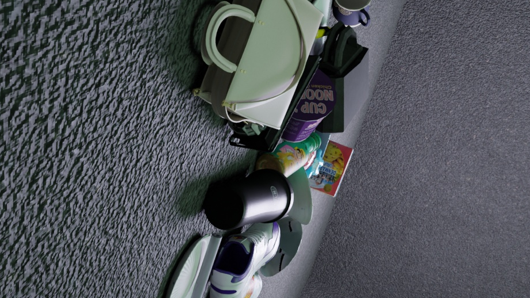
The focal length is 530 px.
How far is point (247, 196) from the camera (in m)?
0.89
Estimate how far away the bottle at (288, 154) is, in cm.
114.4
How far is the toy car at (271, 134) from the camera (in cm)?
83.0
